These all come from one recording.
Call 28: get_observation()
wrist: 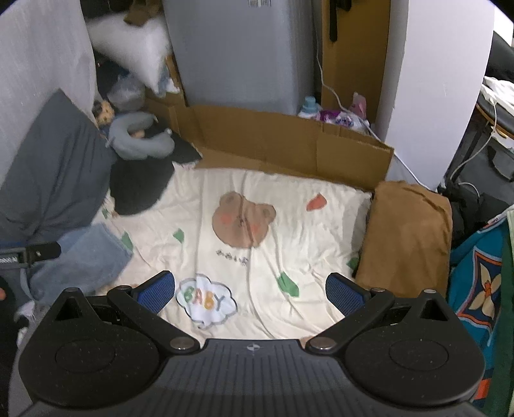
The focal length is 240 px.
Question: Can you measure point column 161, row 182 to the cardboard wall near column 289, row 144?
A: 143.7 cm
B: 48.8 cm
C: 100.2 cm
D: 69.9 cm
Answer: B

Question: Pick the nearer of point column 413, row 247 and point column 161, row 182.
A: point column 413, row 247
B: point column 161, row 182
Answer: A

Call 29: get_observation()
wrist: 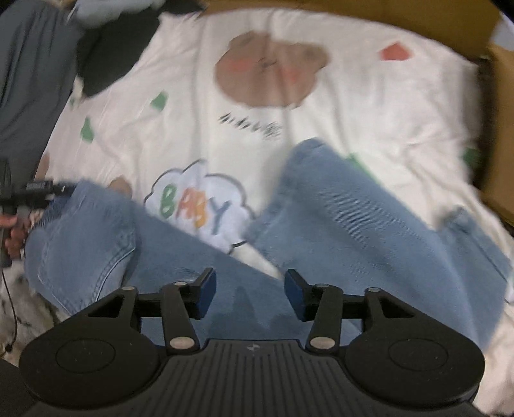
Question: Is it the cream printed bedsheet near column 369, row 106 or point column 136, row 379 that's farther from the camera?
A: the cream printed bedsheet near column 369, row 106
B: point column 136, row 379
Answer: A

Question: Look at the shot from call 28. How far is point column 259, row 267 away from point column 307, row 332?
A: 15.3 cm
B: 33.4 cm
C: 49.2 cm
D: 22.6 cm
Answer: D

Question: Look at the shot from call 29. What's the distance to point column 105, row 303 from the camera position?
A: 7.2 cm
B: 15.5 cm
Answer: A

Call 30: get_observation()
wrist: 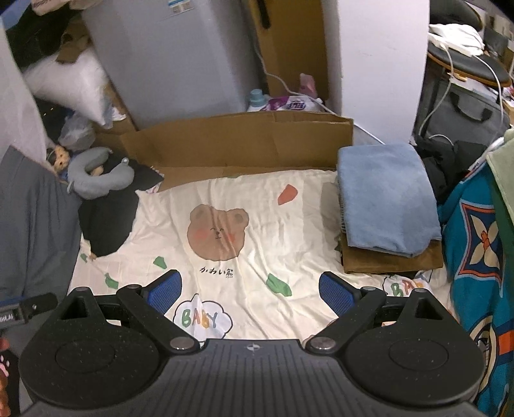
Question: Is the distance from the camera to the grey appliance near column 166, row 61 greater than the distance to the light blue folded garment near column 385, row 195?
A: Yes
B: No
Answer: A

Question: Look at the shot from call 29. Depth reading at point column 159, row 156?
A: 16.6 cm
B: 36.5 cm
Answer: B

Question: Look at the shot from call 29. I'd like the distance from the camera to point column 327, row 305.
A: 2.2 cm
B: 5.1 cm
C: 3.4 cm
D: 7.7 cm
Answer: D

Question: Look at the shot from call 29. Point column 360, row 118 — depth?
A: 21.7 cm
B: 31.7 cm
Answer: B

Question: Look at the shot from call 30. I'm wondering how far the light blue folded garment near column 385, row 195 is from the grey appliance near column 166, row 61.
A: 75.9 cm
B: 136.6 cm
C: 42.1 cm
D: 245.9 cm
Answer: A

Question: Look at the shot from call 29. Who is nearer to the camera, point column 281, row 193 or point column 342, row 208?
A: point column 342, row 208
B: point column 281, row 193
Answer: A

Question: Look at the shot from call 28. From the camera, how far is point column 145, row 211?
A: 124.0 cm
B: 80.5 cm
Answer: B

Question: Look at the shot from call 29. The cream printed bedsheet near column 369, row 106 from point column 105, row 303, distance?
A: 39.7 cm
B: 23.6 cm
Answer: A

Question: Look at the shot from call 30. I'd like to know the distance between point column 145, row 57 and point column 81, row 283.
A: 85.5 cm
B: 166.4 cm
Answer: A

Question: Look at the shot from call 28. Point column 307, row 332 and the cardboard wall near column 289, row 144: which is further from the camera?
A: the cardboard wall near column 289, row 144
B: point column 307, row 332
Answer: A

